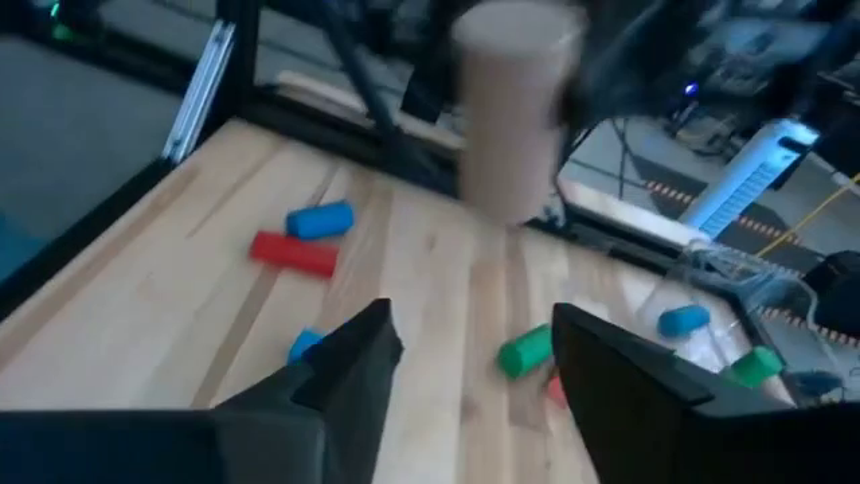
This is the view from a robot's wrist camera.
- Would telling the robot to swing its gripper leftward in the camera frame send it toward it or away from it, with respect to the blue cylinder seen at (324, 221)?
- Toward it
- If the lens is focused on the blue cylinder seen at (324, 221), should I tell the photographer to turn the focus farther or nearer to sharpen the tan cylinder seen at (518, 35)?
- Nearer
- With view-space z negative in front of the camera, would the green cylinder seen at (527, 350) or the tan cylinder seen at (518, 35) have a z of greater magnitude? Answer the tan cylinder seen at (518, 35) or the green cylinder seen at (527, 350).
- The green cylinder
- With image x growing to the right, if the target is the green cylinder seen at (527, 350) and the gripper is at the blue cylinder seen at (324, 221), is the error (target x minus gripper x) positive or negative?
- Positive
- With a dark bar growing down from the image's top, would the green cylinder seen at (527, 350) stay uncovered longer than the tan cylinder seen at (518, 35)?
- Yes
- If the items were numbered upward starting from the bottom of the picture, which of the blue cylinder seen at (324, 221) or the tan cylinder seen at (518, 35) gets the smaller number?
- The blue cylinder
